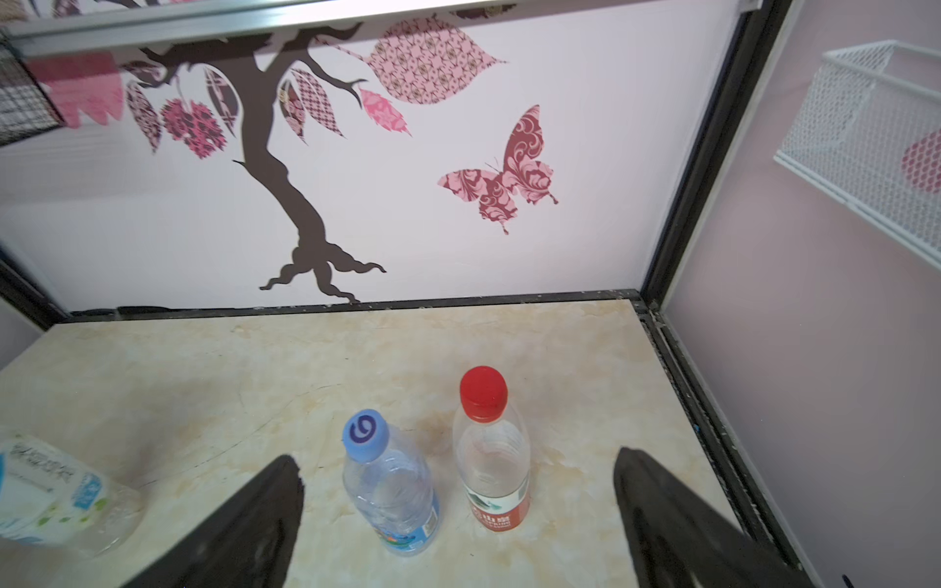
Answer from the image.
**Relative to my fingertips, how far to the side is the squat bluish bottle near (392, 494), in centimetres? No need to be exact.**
5cm left, more or less.

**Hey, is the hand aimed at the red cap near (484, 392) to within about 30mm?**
nope

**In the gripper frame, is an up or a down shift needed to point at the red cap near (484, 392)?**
It's down.

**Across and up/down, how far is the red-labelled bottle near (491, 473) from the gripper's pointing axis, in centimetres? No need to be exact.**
The gripper should go 2cm right and 15cm down.

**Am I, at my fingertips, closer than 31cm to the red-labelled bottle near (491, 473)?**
yep

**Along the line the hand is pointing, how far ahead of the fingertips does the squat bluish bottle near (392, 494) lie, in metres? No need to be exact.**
Close to 0.10m.

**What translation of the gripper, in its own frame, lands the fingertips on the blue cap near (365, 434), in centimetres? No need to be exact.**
Shift 7cm left, 11cm down and 10cm forward.

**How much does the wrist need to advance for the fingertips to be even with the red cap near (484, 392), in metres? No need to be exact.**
Still 0.10m.

